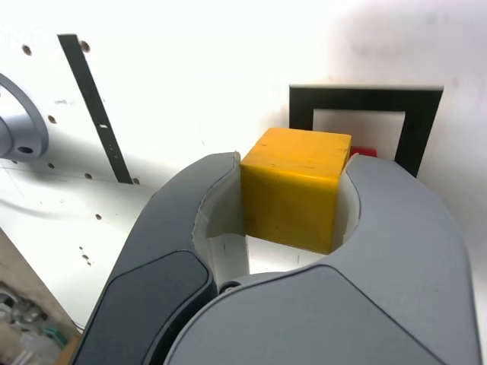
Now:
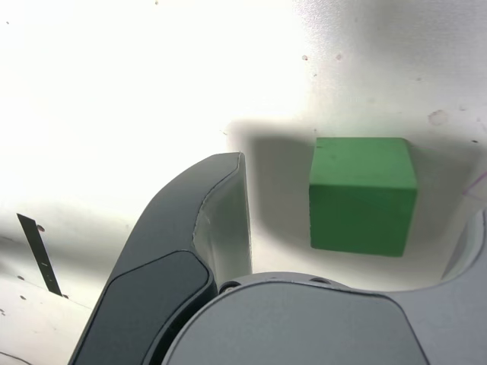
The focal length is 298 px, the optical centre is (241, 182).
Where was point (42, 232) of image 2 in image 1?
[88, 55]
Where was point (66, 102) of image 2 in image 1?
out of view
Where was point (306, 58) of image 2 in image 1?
out of view
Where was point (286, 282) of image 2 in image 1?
on the gripper
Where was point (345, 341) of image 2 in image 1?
on the gripper
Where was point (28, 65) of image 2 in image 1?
out of view
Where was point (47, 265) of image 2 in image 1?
[106, 124]
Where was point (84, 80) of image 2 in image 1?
out of view
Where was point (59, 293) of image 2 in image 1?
[129, 179]
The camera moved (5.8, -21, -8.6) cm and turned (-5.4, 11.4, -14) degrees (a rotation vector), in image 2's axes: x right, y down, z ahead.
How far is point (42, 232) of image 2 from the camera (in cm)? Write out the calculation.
Match in image 1: (88, 55)
Lens distortion: small
With the camera's turn undone = (88, 55) rotated by (5.4, -11.4, 14) degrees = (40, -47)
Disparity in y = -47 - 232 = -279 px
Pixels from centre = -47 - 182 = -229 px
Depth = (focal length × move down - pixels from centre × move ahead) / disparity = (298 × (-21) - (-229) × (-8.6)) / (-279) = (-6258 - 1969.4) / (-279) = -8227.4 / (-279) = 29.5 cm
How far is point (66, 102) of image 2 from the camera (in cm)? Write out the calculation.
Match in image 1: out of view, so can't triangulate
Depth by eye ≈ 18.4 cm
